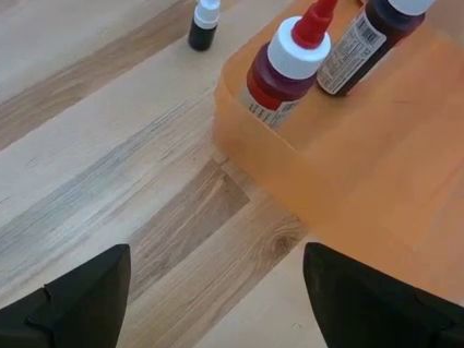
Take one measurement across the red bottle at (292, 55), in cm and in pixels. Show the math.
Physical size ≈ 2.7 cm
Edges: (272, 39), (314, 73)
Size in the image = √((314 - 272)² + (73 - 39)²) = 54 px
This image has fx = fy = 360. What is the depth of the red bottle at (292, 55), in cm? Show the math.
Depth = focal length × physical size / size in the image = 360 × 2.7 / 54 = 18.0 cm
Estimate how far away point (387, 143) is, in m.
0.280
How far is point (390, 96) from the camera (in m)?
0.294
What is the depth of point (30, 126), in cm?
24.0
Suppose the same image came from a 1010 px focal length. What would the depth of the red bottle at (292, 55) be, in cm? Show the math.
Depth = focal length × physical size / size in the image = 1010 × 2.7 / 54 = 50.5 cm
